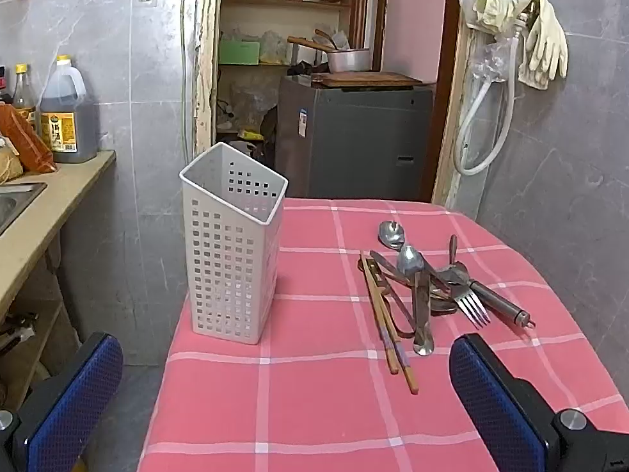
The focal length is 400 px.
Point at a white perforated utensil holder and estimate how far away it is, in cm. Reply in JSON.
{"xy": [232, 243], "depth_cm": 33.0}
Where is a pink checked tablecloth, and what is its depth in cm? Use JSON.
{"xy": [325, 470], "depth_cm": 24.4}
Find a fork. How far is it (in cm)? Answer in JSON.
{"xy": [472, 307], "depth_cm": 42.4}
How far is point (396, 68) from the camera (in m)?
1.767
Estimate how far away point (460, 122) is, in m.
1.033
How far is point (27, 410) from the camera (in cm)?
6.7
